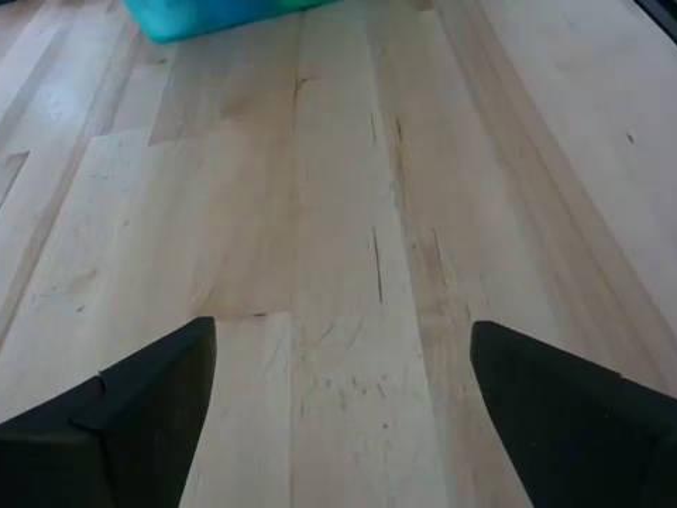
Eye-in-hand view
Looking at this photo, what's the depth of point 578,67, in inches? 9.1 in
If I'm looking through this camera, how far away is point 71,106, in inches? 11.9 in
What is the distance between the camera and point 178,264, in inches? 7.8 in
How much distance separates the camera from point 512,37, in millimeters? 257 mm
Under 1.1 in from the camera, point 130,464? No
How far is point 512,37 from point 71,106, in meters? 0.284 m
